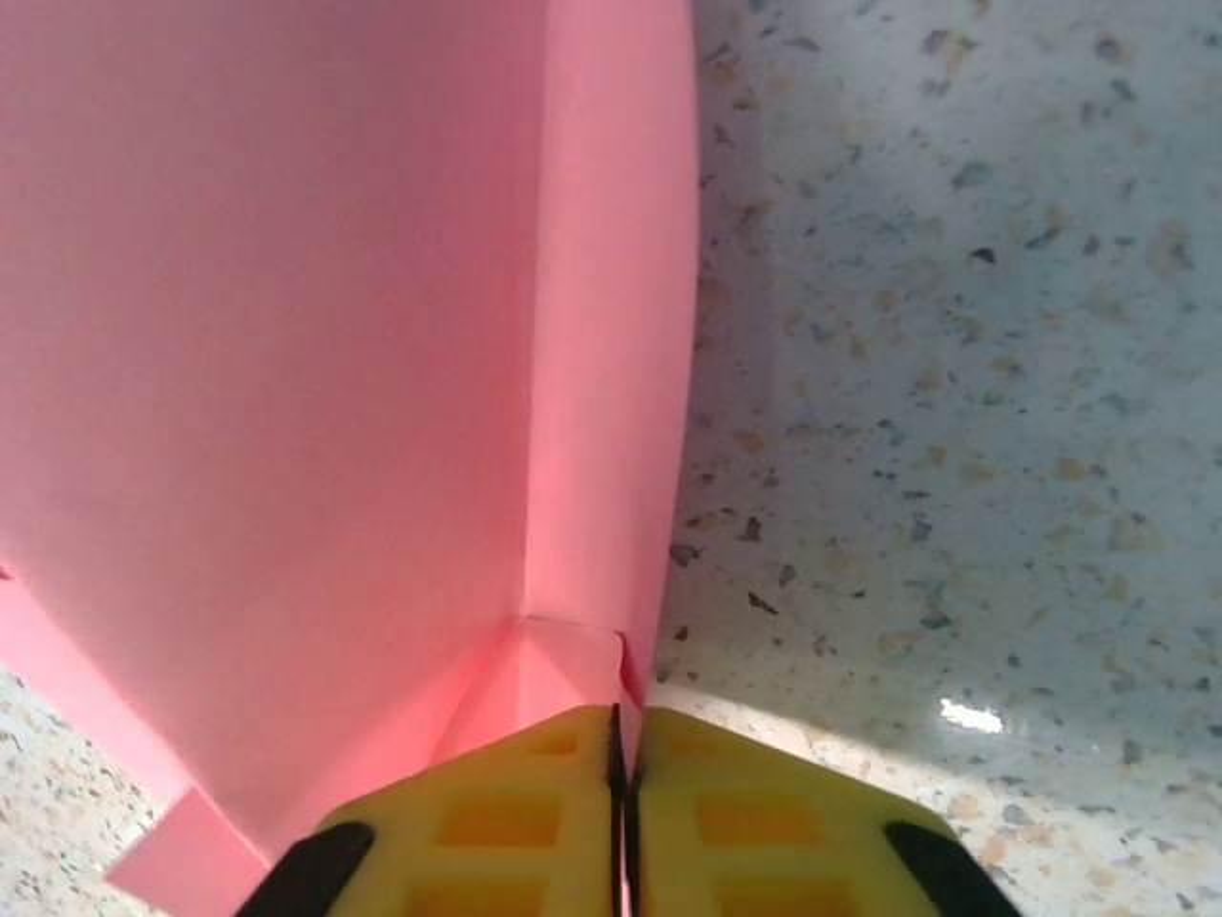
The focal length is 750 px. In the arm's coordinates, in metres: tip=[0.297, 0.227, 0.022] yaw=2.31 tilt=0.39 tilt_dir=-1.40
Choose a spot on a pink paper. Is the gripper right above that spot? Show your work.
Pink paper: at (350, 272)
Where the gripper would land: (656, 687)
Gap right in the picture ≈ -0.030 m
Gap up in the picture ≈ 0.057 m
Picture right, in the arm's axes = (cos(yaw), sin(yaw)) = (cos(2.31), sin(2.31)) = (-0.674, 0.739)
Picture up, in the arm's axes = (-sin(yaw), cos(yaw)) = (-0.739, -0.674)
Move = gap right · picture right + gap up · picture up = -0.030 · (-0.674, 0.739) + 0.057 · (-0.739, -0.674) = (-0.022, -0.061) m
Goal = tip + move = (0.297, 0.227) + (-0.022, -0.061) = (0.275, 0.166) m
Length of the move = √((-0.022)² + (-0.061)²) = 0.065 m
Lined up (within 0.02 m)? 0.065 ≥ 0.02, so no
